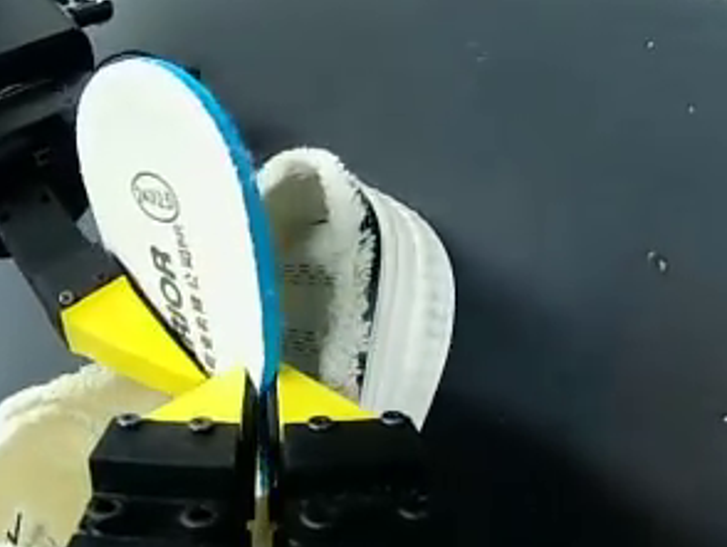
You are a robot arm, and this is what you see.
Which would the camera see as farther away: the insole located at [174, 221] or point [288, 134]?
point [288, 134]
